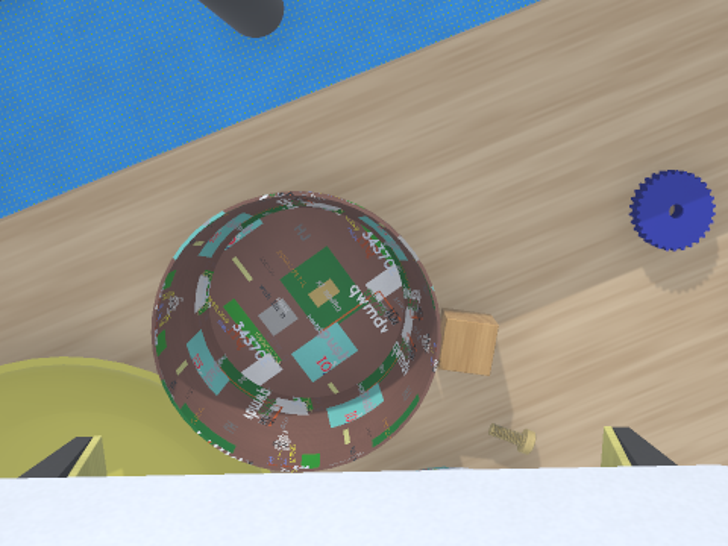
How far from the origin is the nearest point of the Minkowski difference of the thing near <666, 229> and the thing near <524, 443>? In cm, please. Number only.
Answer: 13.4
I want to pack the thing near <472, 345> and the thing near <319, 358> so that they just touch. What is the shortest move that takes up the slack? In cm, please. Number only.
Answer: 1.5
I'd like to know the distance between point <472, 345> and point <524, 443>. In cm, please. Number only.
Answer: 7.8
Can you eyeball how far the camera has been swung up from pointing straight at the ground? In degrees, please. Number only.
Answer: 10
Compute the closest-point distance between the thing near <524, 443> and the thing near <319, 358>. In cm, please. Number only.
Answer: 7.2
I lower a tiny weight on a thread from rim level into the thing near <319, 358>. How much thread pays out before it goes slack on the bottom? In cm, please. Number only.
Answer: 7.7
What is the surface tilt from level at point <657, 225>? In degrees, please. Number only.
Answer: 0
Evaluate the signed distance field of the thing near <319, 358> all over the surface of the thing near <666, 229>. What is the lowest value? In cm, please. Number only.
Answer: 13.5
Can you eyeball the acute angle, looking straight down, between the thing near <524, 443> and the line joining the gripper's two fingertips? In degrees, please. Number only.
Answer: 22
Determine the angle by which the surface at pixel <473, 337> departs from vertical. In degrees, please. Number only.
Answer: 90
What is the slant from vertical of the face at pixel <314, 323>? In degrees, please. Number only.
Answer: 90
